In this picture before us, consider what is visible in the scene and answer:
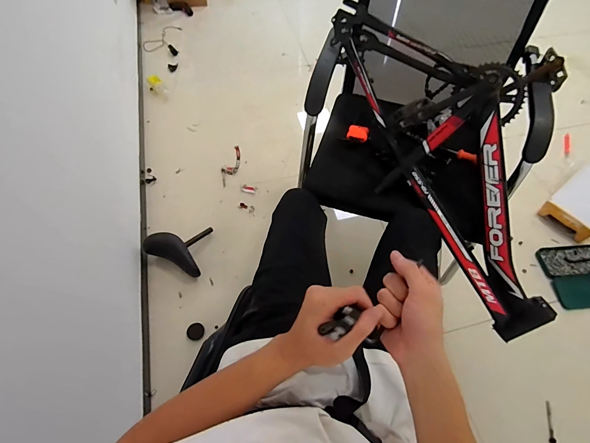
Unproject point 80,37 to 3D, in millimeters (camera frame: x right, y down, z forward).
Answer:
(-838, -712, 1329)

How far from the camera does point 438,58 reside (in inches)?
28.99

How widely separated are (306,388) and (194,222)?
3.233 feet

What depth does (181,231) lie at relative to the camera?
1.25m

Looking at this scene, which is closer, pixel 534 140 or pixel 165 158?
pixel 534 140

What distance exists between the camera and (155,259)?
1.21 m

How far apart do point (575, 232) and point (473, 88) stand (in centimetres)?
97.4

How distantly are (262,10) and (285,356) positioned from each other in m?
2.33

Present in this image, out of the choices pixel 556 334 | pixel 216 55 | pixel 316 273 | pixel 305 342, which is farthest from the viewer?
pixel 216 55

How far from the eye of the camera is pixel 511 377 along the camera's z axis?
1025 millimetres

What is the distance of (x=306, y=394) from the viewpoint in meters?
0.40

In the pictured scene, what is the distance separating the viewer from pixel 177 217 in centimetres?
129.3

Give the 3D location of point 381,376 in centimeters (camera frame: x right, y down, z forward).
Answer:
(13.1, 23.5, 47.4)

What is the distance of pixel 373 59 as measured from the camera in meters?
1.86

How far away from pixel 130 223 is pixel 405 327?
1.08 m

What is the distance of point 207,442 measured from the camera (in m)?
0.32

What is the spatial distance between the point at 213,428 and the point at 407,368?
22.2 cm

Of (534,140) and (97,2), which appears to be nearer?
(534,140)

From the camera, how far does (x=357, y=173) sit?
86.1 cm

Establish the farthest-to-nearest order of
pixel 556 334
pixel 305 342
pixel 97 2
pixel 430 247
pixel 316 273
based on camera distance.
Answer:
pixel 97 2 → pixel 556 334 → pixel 430 247 → pixel 316 273 → pixel 305 342

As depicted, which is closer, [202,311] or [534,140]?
[534,140]

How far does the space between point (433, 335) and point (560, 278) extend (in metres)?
1.19

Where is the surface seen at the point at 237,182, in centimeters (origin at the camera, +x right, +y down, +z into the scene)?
(-24.4, -16.3, 140.4)
